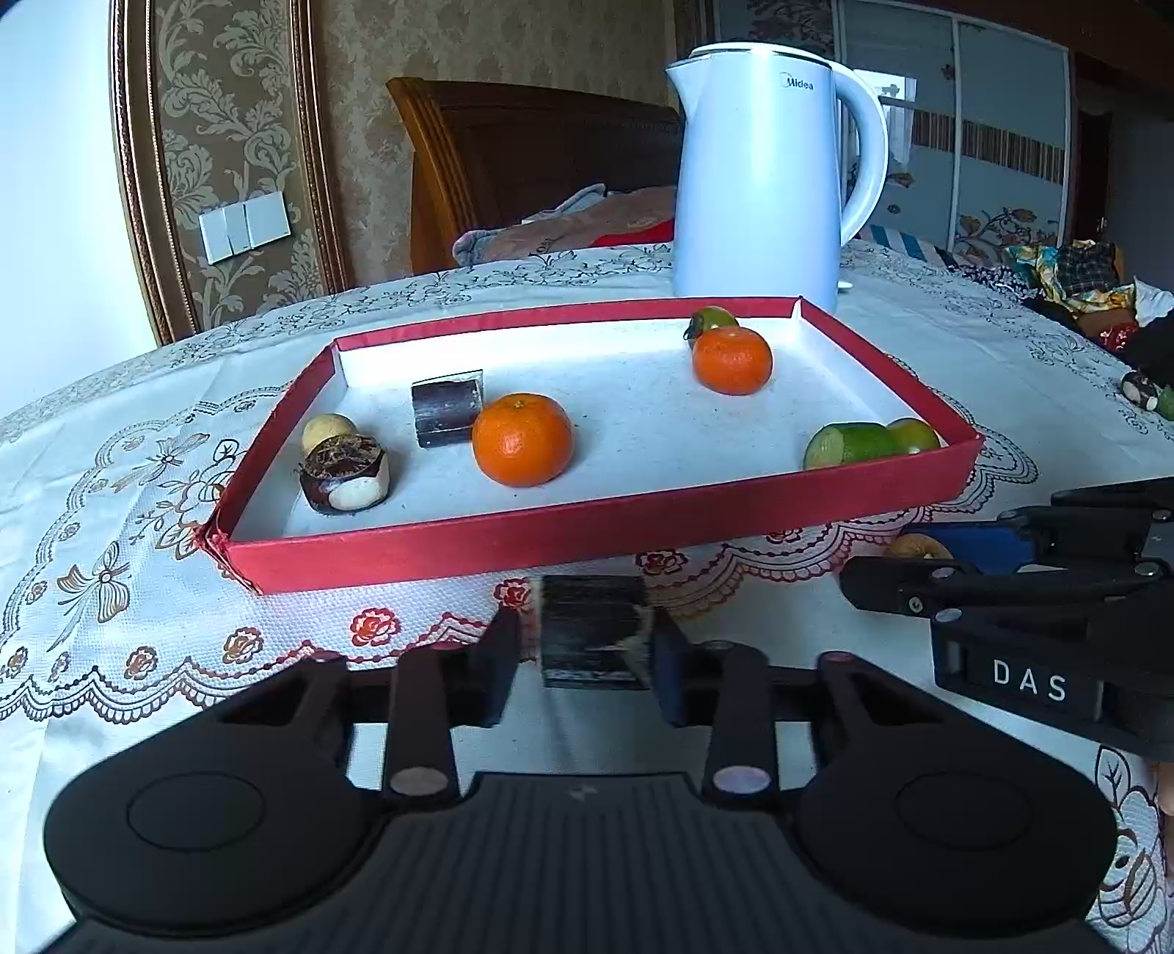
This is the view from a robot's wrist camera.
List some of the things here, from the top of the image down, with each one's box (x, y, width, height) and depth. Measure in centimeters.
light blue electric kettle: [667, 43, 222, 270], 37.0 cm
brown wooden bed: [387, 77, 295, 197], 112.6 cm
white wall switch: [244, 192, 47, 56], 76.2 cm
white wall switch: [223, 203, 29, 52], 72.2 cm
white wall switch: [199, 207, 34, 57], 67.6 cm
red and white tray: [199, 298, 782, 295], 24.6 cm
small green fruit: [684, 305, 55, 41], 31.1 cm
small beige round fruit: [301, 413, 56, 43], 23.9 cm
small green fruit: [887, 418, 54, 36], 20.4 cm

